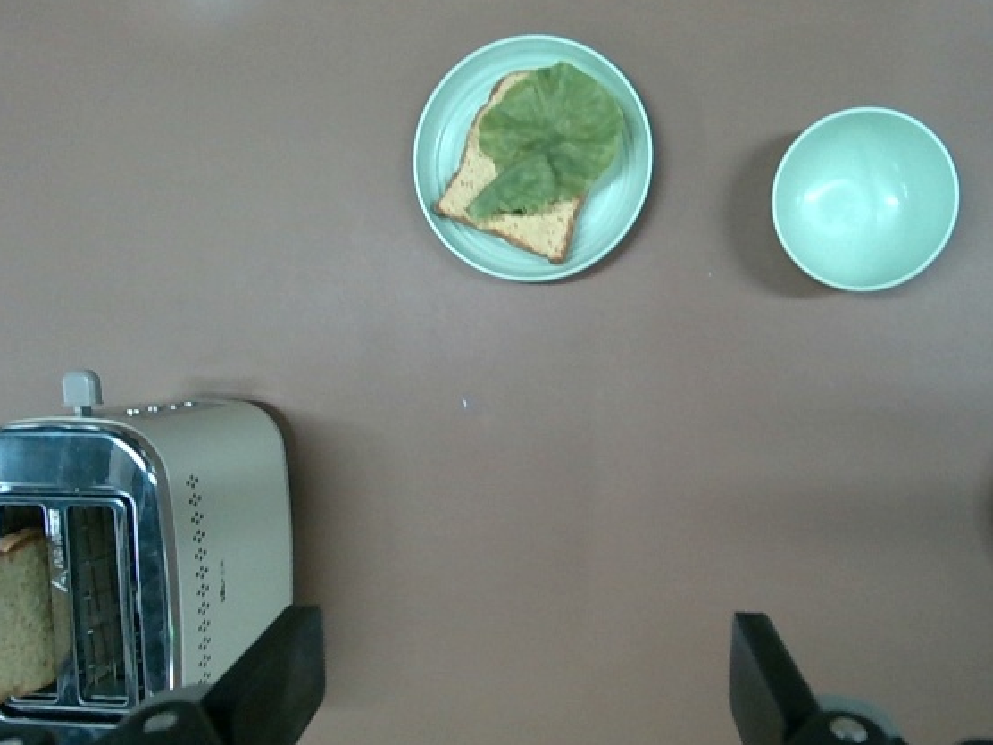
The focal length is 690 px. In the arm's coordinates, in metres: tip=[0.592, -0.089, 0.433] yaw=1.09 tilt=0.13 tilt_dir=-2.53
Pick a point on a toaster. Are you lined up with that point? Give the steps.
Toaster: pixel (159, 501)
Spot straight below the gripper: (617, 444)
Gap right in the image: about -0.298 m
Gap up in the image: about -0.015 m
Image right, in the arm's axes = (cos(yaw), sin(yaw)) = (cos(1.09), sin(1.09)) = (0.462, 0.887)
Image up, in the arm's axes = (-sin(yaw), cos(yaw)) = (-0.887, 0.462)
Move = gap right * image right + gap up * image up = -0.298 * (0.462, 0.887) + (-0.015) * (-0.887, 0.462) = (-0.124, -0.271) m
Goal = tip + move = (0.592, -0.089) + (-0.124, -0.271) = (0.468, -0.360) m
Distance to move = sqrt((-0.124)^2 + (-0.271)^2) = 0.298 m
Lined up (within 0.02 m)? 0.298 >= 0.02, so no
